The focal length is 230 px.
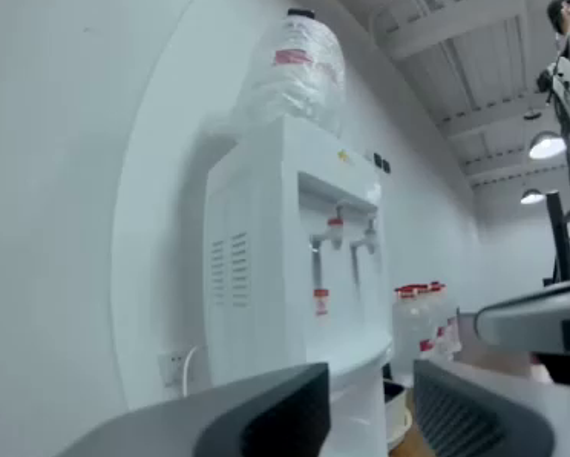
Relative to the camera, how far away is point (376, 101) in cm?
156.3

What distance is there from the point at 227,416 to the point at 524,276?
4867mm

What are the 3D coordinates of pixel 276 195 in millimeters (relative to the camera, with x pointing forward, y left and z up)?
(309, 12, 43)

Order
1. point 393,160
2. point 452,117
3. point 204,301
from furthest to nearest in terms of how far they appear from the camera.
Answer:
1. point 452,117
2. point 393,160
3. point 204,301

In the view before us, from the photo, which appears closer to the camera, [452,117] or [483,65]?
[483,65]

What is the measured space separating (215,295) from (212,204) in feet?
0.544

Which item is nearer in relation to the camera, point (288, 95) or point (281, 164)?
point (281, 164)

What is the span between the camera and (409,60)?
6.031 ft

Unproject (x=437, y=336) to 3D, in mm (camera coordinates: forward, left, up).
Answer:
(942, -773, -575)

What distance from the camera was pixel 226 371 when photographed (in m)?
0.360

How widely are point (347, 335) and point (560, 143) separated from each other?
3512 millimetres

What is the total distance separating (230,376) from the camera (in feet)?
1.146

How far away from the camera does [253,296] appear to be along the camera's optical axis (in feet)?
1.044

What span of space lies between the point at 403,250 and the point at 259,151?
1.389m

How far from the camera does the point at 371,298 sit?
42.8cm

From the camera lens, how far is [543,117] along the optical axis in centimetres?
168.7

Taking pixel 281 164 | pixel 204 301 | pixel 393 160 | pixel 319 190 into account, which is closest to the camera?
pixel 281 164

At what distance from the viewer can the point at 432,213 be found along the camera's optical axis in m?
1.919

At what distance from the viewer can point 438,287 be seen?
1.264m

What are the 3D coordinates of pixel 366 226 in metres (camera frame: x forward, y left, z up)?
(0.468, -0.172, 0.007)

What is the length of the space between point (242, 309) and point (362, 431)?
1.213 feet

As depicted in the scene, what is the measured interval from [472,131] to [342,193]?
10.753 feet

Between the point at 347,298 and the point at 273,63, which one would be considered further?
the point at 273,63
